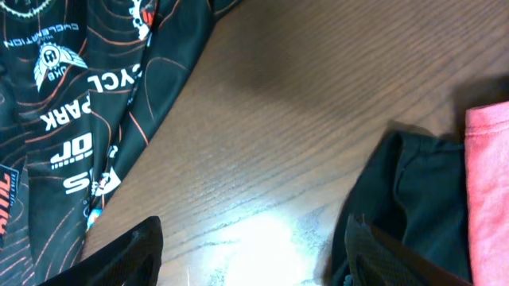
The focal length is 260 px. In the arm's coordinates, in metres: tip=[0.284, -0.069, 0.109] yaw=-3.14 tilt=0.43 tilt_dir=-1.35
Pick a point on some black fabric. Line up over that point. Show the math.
Black fabric: at (407, 197)
Where the gripper would land: (267, 183)
Gap right in the picture ≈ 0.108 m
Gap up in the picture ≈ -0.007 m
Picture right, in the arm's axes = (cos(yaw), sin(yaw)) = (cos(-3.14), sin(-3.14)) = (-1.000, -0.002)
Picture up, in the arm's axes = (-sin(yaw), cos(yaw)) = (0.002, -1.000)
Move = gap right · picture right + gap up · picture up = 0.108 · (-1.000, -0.002) + (-0.007) · (0.002, -1.000) = (-0.108, 0.007) m
Target = tip + move = (0.284, -0.069) + (-0.108, 0.007) = (0.176, -0.062) m
Distance to move = √((-0.108)² + 0.007²) = 0.108 m
Lined up already (within 0.02 m)? 0.108 ≥ 0.02, so no
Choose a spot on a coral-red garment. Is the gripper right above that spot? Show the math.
Coral-red garment: at (487, 138)
Where the gripper would land: (267, 183)
Gap right in the picture ≈ 0.152 m
Gap up in the picture ≈ 0.038 m
Picture right, in the arm's axes = (cos(yaw), sin(yaw)) = (cos(-3.14), sin(-3.14)) = (-1.000, -0.002)
Picture up, in the arm's axes = (-sin(yaw), cos(yaw)) = (0.002, -1.000)
Move = gap right · picture right + gap up · picture up = 0.152 · (-1.000, -0.002) + 0.038 · (0.002, -1.000) = (-0.152, -0.038) m
Target = tip + move = (0.284, -0.069) + (-0.152, -0.038) = (0.132, -0.107) m
Distance to move = √((-0.152)² + (-0.038)²) = 0.157 m
Lined up (within 0.02 m)? 0.157 ≥ 0.02, so no
